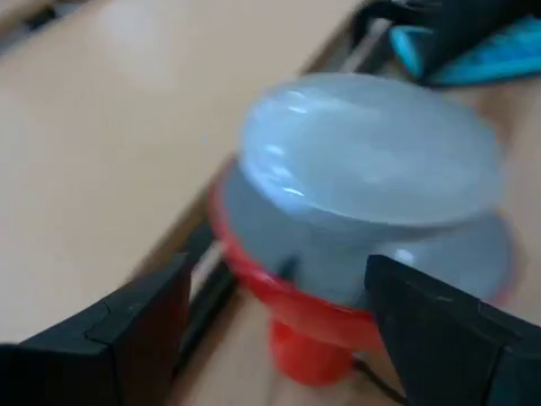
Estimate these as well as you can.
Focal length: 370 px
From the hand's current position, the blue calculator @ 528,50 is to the right.
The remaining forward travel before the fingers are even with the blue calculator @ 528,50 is 298 millimetres.
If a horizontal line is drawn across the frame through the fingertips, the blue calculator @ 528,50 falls above it.
